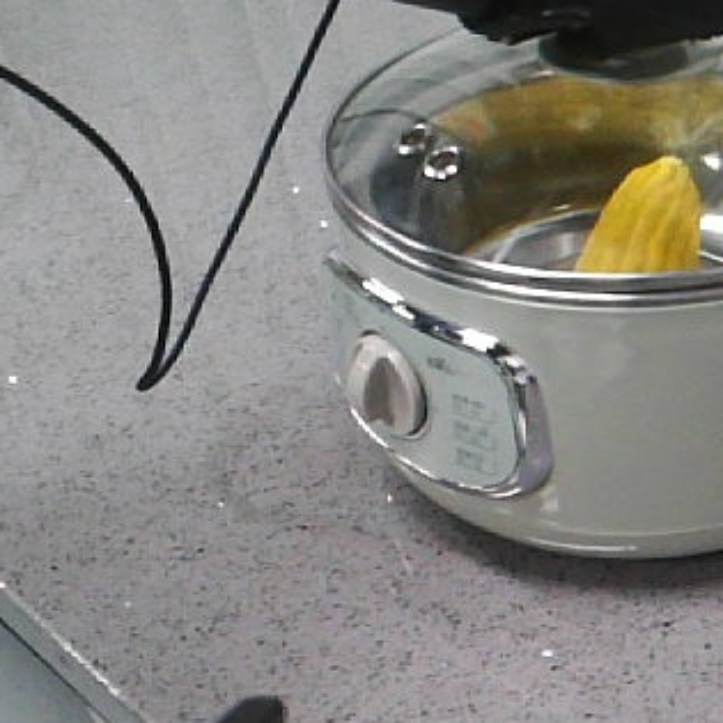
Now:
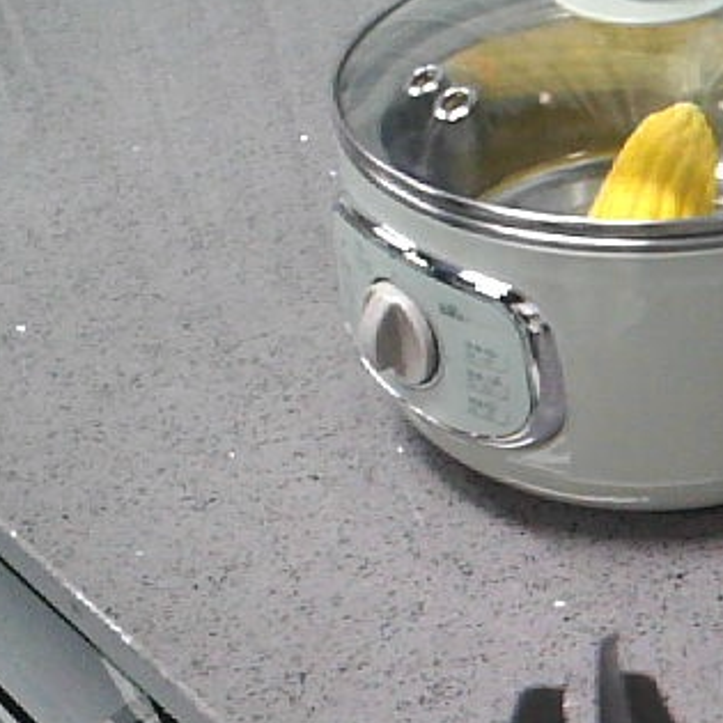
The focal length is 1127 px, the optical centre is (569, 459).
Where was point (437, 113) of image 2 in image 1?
[425, 171]
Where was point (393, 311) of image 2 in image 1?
[381, 363]
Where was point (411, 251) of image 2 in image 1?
[400, 304]
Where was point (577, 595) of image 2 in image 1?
[564, 644]
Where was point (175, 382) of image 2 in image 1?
[165, 432]
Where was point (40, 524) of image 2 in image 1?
[28, 575]
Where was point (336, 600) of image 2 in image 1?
[324, 650]
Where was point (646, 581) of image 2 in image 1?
[633, 630]
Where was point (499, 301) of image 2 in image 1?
[486, 354]
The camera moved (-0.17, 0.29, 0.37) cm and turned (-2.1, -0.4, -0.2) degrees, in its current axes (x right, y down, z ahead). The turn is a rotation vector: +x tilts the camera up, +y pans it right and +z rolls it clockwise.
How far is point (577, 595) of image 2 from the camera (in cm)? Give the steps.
In image 1: (564, 644)
Lens distortion: small
Without the rotation = (564, 644) rotated by (2.1, 0.4, 0.2) degrees = (571, 602)
Parallax in y = 602 - 595 = 7 px, too small to triangulate
Depth by eye ~ 42.1 cm
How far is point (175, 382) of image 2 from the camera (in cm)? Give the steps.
In image 1: (165, 432)
Lens distortion: small
Without the rotation = (165, 432) rotated by (2.1, 0.4, 0.2) degrees = (173, 389)
Parallax in y = 389 - 382 = 7 px, too small to triangulate
Depth by eye ~ 52.7 cm
